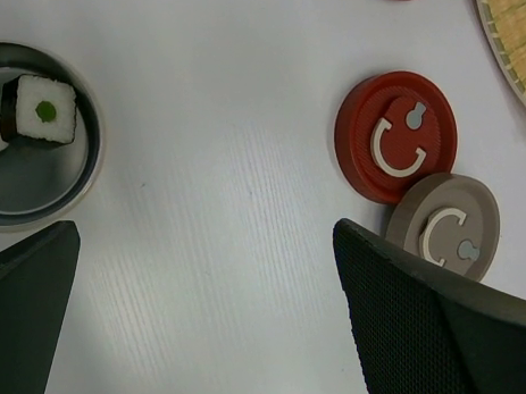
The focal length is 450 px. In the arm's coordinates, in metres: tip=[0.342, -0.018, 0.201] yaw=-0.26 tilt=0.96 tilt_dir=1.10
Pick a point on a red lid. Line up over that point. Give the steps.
Red lid: at (395, 139)
Going straight down, the gripper lands at: (132, 215)
Gap right in the image ≈ 0.223 m
Gap up in the image ≈ 0.061 m
Image right, in the arm's axes = (cos(yaw), sin(yaw)) = (cos(-0.26), sin(-0.26)) = (0.966, -0.257)
Image up, in the arm's axes = (-sin(yaw), cos(yaw)) = (0.257, 0.966)
Move = gap right · image right + gap up · image up = 0.223 · (0.966, -0.257) + 0.061 · (0.257, 0.966) = (0.231, 0.002) m
New position = tip + move = (0.342, -0.018) + (0.231, 0.002) = (0.573, -0.016) m
Length of the move = √(0.231² + 0.002²) = 0.231 m
Lined up before moving (within 0.02 m)? 0.231 ≥ 0.02, so no
